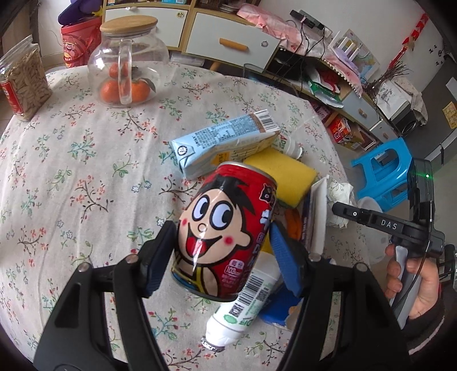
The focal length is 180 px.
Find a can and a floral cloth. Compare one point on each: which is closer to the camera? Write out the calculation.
Can: at (222, 228), depth: about 9.2 cm
Floral cloth: at (91, 179), depth: about 16.1 cm
Depths: 9.2 < 16.1
Closer: can
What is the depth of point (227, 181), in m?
0.102
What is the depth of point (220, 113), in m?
0.281
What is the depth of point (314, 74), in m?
0.761
